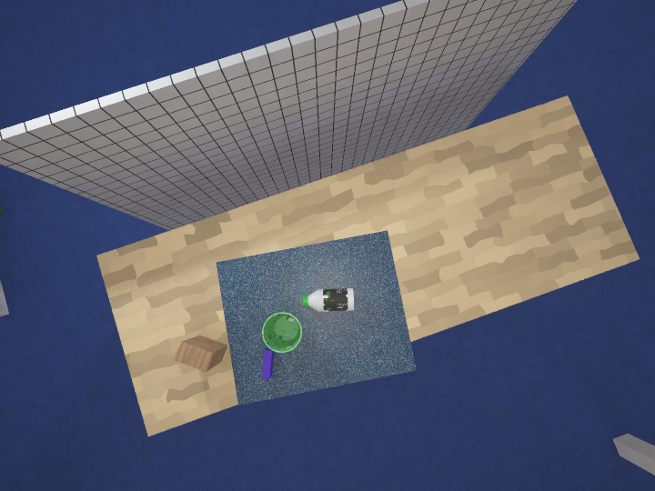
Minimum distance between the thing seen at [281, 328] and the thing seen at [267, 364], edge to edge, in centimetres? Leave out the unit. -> 1.9
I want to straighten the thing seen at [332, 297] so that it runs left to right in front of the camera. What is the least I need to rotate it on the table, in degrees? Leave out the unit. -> 2
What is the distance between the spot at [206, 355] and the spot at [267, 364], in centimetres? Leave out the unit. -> 15.8
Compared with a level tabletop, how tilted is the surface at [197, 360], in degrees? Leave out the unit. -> 0
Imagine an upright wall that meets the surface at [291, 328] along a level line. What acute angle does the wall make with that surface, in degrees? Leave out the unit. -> 90
